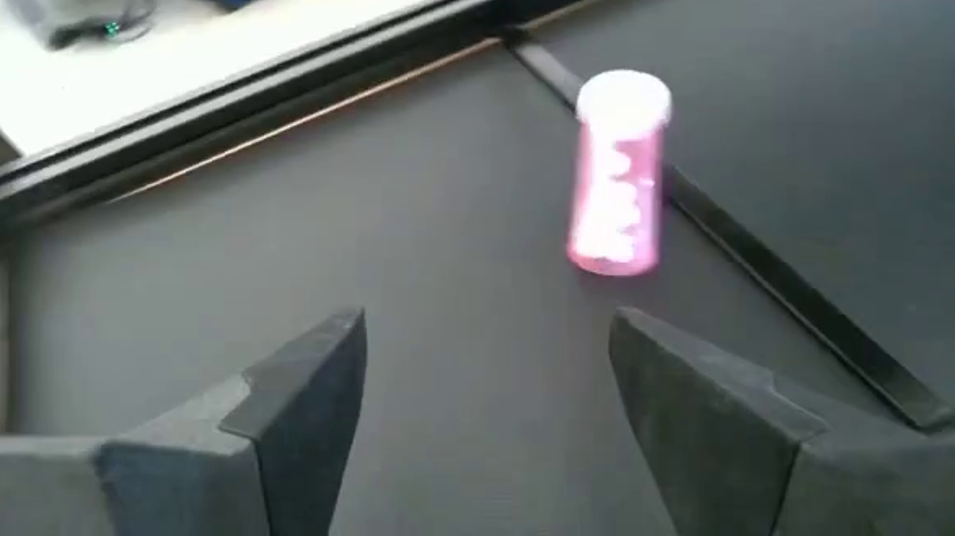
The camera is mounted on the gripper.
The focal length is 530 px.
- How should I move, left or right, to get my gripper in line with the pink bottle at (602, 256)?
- right
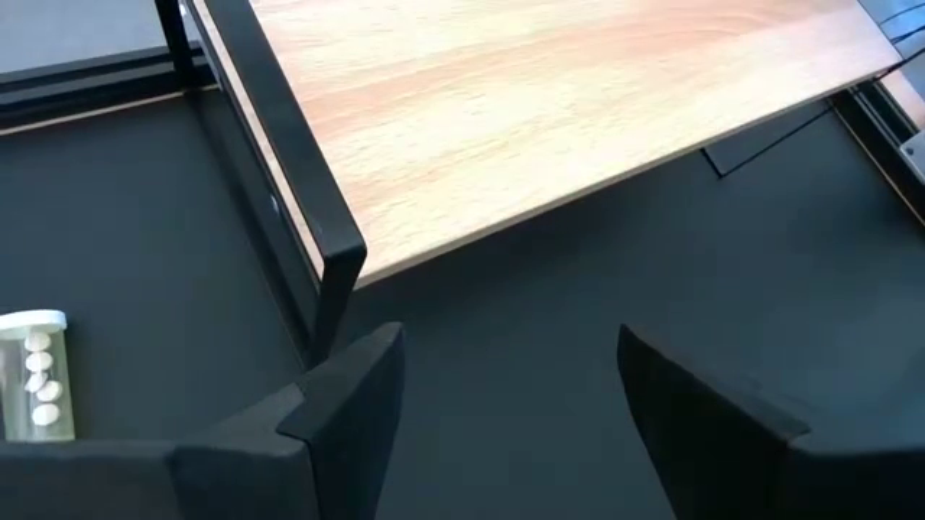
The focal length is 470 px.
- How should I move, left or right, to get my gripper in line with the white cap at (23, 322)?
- left
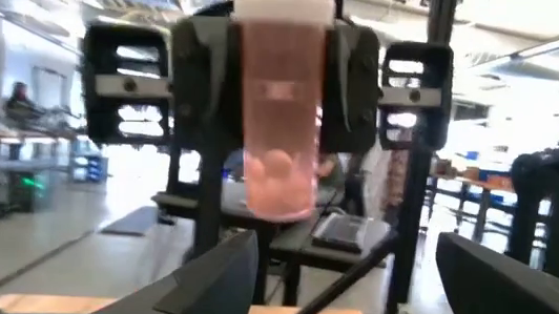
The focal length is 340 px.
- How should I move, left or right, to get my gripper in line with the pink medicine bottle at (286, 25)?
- left
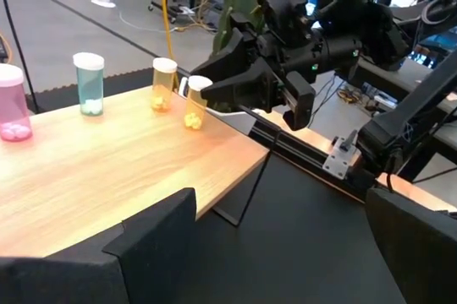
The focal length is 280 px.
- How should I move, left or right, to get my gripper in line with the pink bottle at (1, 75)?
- left
